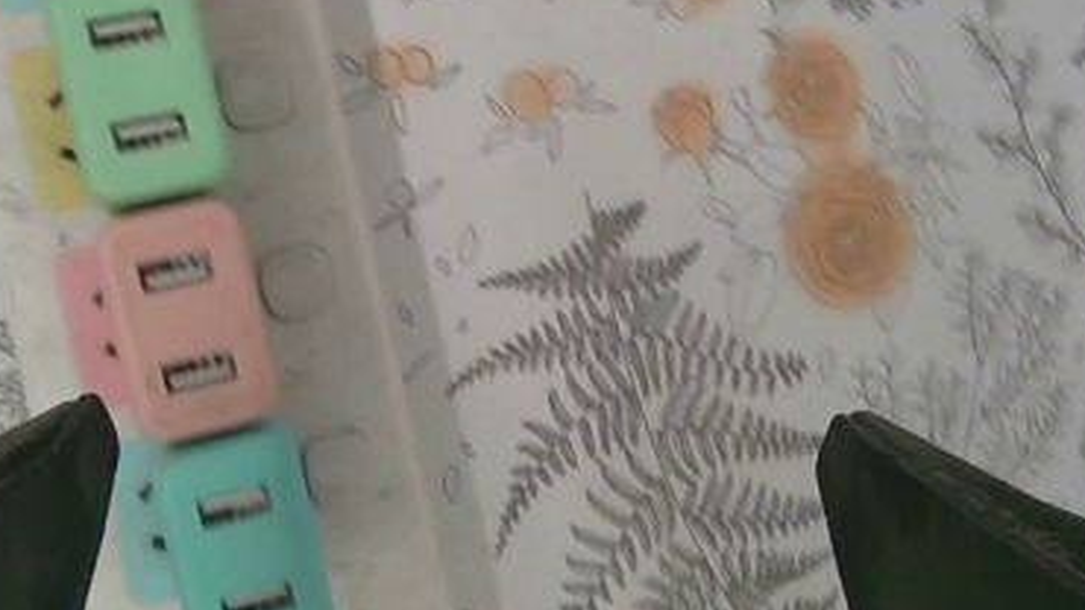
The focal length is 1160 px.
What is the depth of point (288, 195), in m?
0.25
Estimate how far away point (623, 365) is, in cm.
30.2
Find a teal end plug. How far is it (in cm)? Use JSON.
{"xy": [238, 549], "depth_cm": 20.2}
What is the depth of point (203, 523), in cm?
20.3
